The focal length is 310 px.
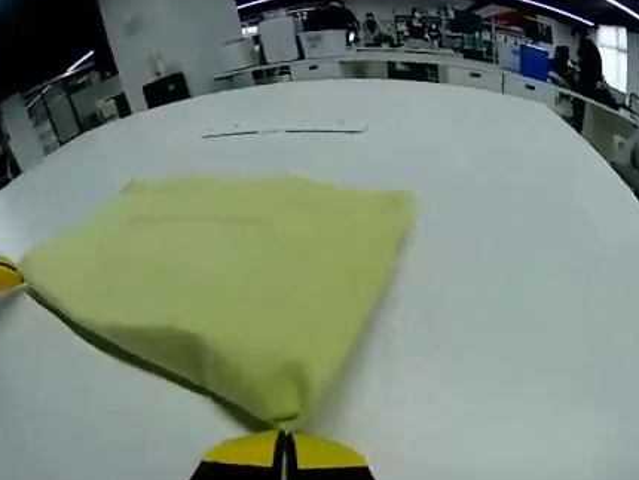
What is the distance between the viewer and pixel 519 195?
0.262 meters

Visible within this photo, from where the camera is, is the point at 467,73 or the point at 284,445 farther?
the point at 467,73

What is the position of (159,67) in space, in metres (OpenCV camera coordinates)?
(-1.318, -1.591, 2.212)

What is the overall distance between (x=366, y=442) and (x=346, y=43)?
276.2cm

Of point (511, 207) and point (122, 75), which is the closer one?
point (511, 207)

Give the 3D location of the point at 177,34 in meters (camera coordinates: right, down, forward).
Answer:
(-1.208, -1.985, 2.257)

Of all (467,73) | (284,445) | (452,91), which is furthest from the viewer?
(467,73)

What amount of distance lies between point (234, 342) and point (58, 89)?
21.762 feet

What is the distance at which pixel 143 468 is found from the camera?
9.8 cm

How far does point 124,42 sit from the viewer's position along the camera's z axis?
2.238 meters

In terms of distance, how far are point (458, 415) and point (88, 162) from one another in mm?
894

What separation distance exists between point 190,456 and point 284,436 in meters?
0.049

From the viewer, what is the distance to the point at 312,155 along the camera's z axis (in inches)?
14.63

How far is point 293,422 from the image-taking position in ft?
0.362

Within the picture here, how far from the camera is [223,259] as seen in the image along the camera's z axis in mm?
200

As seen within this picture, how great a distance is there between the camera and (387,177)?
0.994 feet

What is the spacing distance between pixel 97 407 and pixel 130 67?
3403 millimetres

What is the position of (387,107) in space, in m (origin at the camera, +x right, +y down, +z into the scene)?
(0.133, -0.253, 0.553)

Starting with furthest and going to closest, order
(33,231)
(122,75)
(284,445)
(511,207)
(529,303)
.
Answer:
(122,75), (33,231), (511,207), (529,303), (284,445)

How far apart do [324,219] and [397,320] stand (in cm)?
9.9

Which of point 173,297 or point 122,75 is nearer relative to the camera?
point 173,297

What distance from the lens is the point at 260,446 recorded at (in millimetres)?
86

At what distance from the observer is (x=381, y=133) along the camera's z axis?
0.424 m
